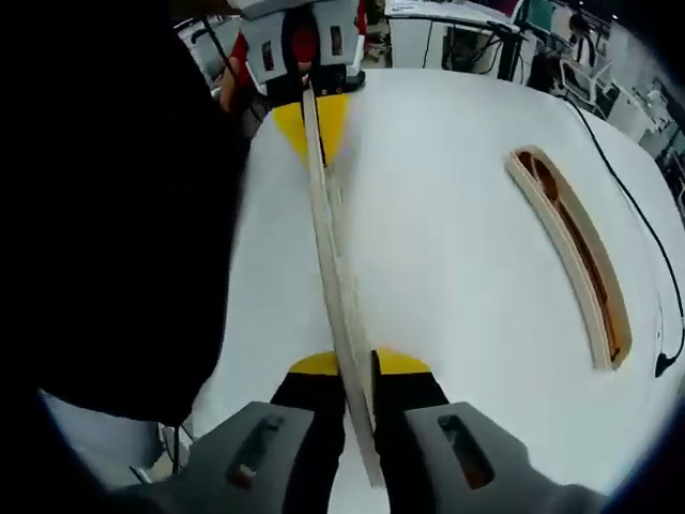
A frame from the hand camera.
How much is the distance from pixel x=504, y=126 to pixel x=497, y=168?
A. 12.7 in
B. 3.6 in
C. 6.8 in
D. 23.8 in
B

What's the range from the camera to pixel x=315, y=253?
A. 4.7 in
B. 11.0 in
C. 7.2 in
C

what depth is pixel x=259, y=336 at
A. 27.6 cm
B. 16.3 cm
B

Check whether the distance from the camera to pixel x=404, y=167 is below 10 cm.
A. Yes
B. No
B

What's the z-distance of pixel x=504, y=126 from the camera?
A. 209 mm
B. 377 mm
A

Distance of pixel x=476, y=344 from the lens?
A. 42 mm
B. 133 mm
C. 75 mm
B

